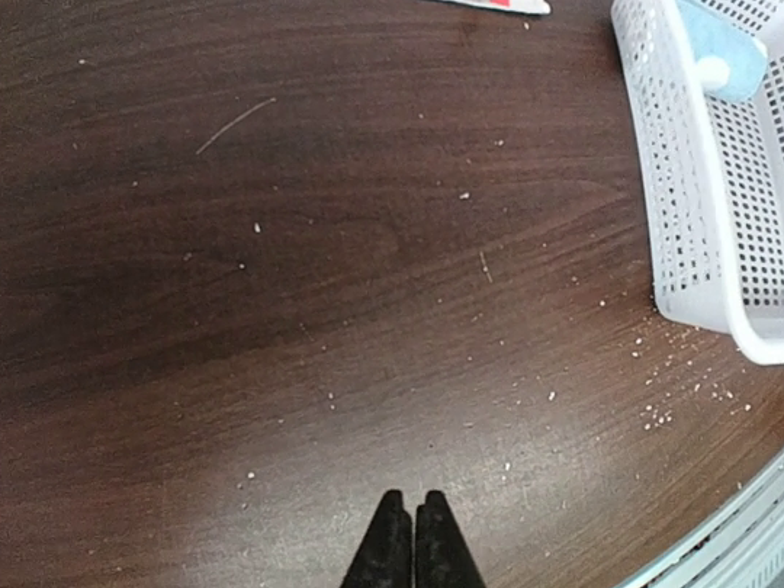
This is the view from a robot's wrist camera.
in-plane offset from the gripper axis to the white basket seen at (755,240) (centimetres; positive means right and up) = [+30.6, -4.8]
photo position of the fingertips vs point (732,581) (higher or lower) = higher
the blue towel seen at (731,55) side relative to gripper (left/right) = right
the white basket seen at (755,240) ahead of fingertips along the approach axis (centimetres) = 27.6
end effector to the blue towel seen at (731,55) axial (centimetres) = 31.7
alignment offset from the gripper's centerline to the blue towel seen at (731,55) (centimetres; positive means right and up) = [+27.4, +10.8]
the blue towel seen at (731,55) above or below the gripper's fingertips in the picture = above
